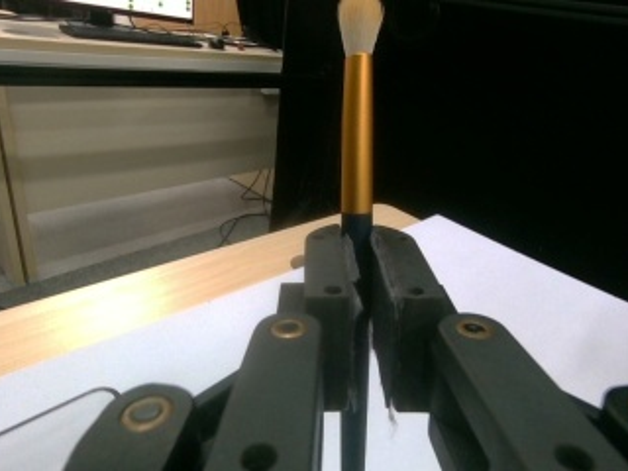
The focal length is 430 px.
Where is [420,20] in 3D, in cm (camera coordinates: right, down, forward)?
(33.9, -68.1, 133.9)

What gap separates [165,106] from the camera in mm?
1502

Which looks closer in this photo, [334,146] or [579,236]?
[579,236]

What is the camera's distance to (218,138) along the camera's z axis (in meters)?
1.735

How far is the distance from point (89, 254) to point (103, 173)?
34.9cm

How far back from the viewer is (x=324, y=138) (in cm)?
150.1

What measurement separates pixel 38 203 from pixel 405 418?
4.546 feet

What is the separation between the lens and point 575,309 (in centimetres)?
46.7

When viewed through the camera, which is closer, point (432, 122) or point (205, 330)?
point (205, 330)

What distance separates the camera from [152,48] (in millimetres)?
1338

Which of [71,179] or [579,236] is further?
[71,179]

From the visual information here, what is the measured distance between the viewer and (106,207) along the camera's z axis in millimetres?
1864

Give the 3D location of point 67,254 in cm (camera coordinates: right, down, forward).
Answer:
(-90.8, 6.9, 156.7)

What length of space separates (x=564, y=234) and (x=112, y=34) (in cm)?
153.7

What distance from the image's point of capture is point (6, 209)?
4.088ft

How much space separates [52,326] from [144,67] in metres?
0.830

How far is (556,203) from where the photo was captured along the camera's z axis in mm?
1149

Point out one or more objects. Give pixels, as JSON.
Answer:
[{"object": "gold ferrule", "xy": [354, 134]}, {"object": "pale rounded tuft", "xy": [362, 22]}]
